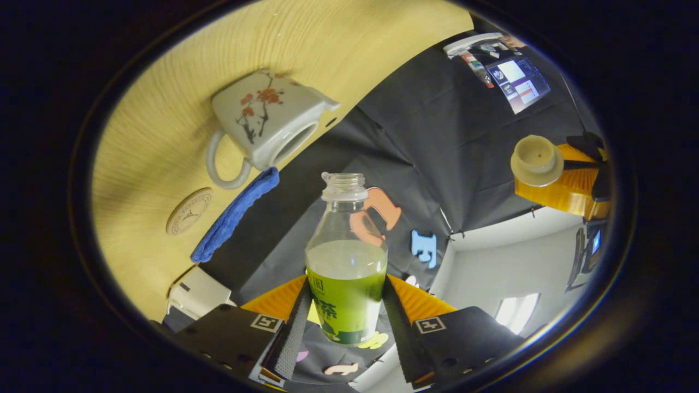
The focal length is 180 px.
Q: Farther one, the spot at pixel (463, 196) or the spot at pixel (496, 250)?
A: The spot at pixel (496, 250) lies farther out.
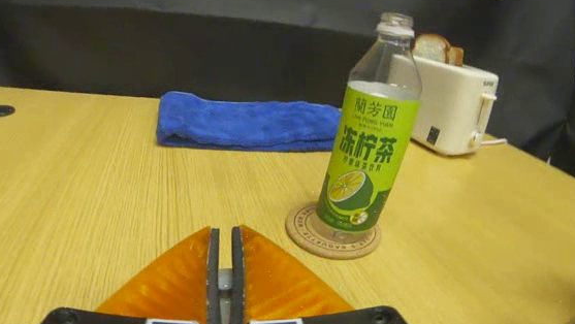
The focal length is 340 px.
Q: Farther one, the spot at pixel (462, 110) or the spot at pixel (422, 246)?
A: The spot at pixel (462, 110) lies farther out.
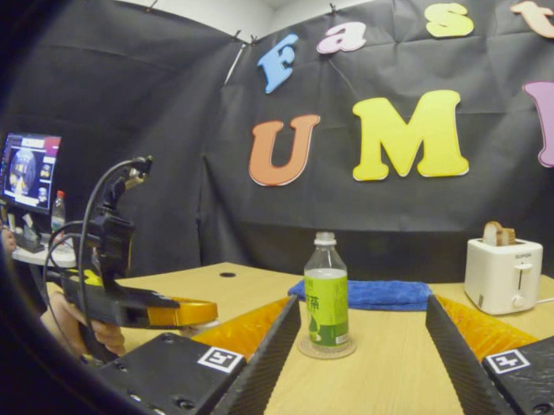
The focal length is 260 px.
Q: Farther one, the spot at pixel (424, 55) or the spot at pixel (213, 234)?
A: The spot at pixel (213, 234) lies farther out.
